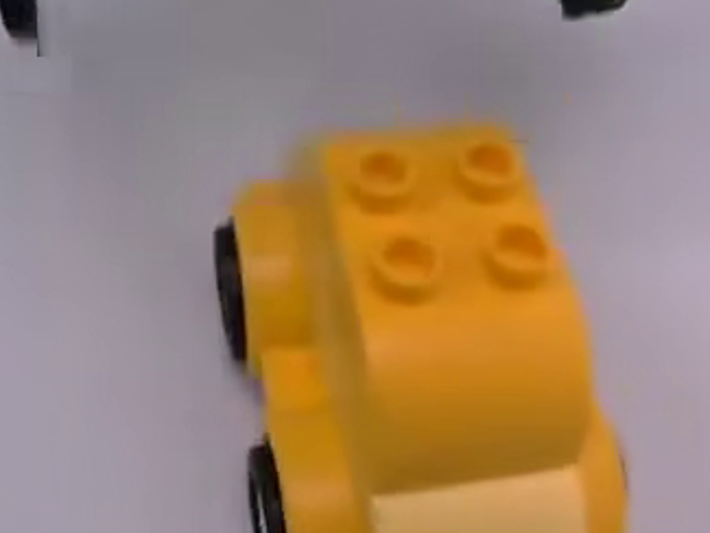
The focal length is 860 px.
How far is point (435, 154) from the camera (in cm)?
13.7
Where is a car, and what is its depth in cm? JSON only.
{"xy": [459, 370], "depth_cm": 12.2}
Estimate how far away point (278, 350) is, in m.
0.15
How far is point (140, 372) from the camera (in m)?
0.18
